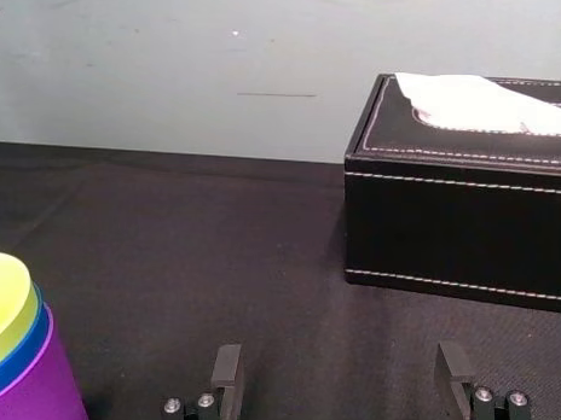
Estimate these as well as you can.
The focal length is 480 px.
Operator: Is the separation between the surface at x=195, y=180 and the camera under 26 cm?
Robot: no
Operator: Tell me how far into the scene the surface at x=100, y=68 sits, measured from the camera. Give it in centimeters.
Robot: about 76.5 cm
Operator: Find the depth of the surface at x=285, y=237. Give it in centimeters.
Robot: about 35.7 cm
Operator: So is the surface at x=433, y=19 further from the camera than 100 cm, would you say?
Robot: no
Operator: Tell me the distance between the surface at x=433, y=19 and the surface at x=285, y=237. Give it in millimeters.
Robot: about 376 mm
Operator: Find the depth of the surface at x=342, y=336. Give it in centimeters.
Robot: about 27.7 cm
